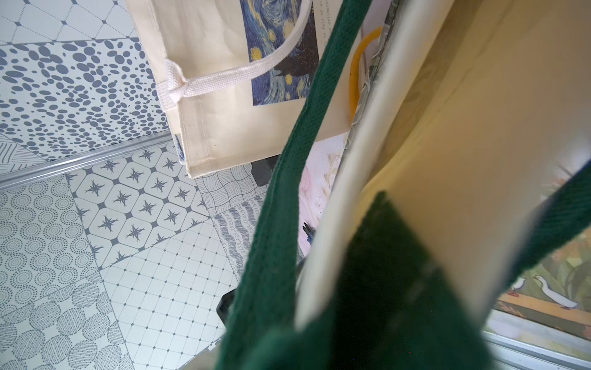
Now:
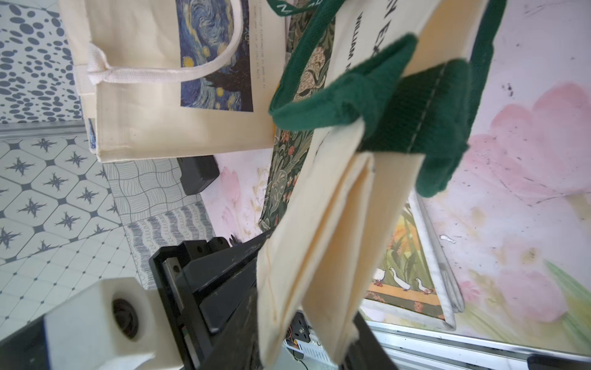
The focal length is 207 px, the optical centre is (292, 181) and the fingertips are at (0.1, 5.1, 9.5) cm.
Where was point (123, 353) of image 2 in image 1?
out of view
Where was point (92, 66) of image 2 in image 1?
[171, 83]
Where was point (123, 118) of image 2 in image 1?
[203, 131]
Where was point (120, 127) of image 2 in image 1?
[202, 140]
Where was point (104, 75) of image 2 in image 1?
[182, 91]
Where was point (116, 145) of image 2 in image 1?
[201, 158]
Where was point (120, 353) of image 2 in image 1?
out of view
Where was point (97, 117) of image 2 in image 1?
[182, 135]
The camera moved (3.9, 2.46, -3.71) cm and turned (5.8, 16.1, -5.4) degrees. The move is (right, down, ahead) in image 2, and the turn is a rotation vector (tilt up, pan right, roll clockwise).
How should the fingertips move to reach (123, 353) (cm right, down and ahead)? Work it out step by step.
Same point in image 1: out of view, so can't triangulate
Depth ≈ 8.1 cm
Right of the camera ≈ -6.7 cm
Down from the camera ≈ 6.3 cm
From the fingertips = (right, down, depth) − fingertips = (-6.7, 6.3, 8.1) − (0.1, 5.1, 9.5) = (-6.8, 1.2, -1.4) cm
Is that point where the fingertips would close? no
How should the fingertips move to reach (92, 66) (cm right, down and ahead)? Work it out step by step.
Same point in image 1: (171, 83)
Lens distortion: small
Without the rotation = (171, 83) rotated by (-5.8, -16.1, 5.4) degrees = (97, 73)
Disparity in y = 73 − 66 = 7 px, too small to triangulate
Depth ≈ 19.3 cm
Right of the camera ≈ -18.7 cm
Down from the camera ≈ -10.0 cm
From the fingertips = (right, down, depth) − fingertips = (-18.7, -10.0, 19.3) − (0.1, 5.1, 9.5) = (-18.8, -15.1, 9.8) cm
Is that point where the fingertips would close? no
